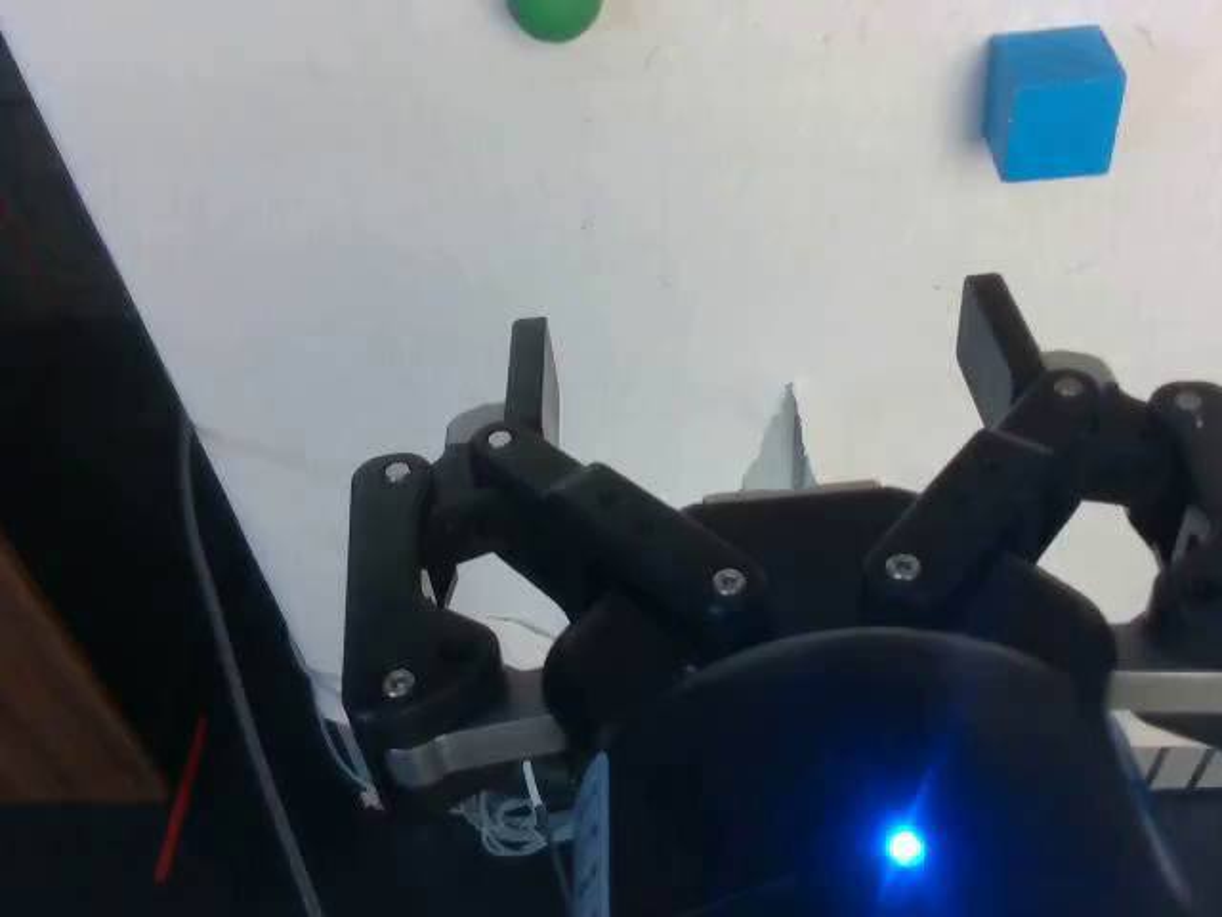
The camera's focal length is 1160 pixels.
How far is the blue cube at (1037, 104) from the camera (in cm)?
55.2
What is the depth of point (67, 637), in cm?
99.4
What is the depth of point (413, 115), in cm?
57.7
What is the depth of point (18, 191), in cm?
154.8
